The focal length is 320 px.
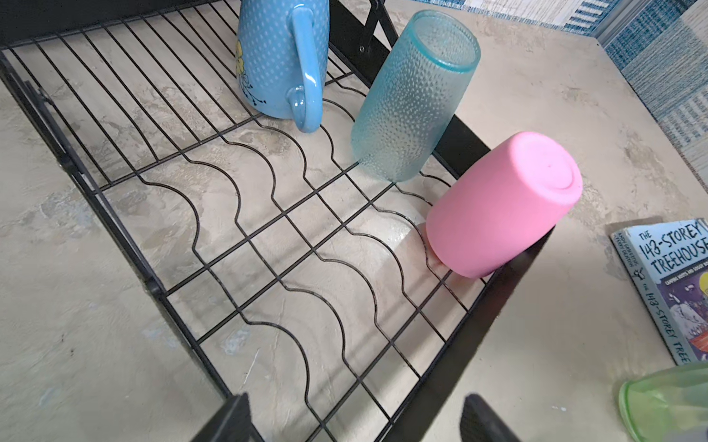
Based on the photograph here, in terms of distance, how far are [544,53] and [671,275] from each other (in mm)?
404

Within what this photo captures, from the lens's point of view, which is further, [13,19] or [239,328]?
[13,19]

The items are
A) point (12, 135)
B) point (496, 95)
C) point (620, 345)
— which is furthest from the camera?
point (496, 95)

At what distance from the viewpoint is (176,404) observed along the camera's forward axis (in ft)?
0.663

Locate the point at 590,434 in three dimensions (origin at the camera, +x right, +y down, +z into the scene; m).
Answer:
(0.208, 0.176, 0.273)

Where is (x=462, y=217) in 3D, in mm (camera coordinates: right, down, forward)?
(86, -2, 254)

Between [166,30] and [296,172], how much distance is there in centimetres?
19.5

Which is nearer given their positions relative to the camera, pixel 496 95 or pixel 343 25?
pixel 343 25

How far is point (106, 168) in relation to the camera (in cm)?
24.7

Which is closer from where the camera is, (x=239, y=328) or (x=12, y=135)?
(x=239, y=328)

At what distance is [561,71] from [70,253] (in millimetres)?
718

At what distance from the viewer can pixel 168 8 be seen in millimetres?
333

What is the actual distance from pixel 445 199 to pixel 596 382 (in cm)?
22.4

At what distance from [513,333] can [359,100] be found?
0.901 feet

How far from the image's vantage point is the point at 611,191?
17.65 inches

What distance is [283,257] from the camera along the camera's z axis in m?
0.253

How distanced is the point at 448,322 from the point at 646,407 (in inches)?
7.50

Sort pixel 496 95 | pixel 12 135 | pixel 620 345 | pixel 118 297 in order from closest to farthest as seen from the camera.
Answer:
pixel 118 297 < pixel 12 135 < pixel 620 345 < pixel 496 95

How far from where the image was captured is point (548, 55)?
584mm

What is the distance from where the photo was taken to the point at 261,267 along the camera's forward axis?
24.4cm

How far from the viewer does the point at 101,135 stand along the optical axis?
256mm

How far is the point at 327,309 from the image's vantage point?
0.249m

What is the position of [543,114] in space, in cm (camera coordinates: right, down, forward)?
(28.9, -15.1, 48.7)
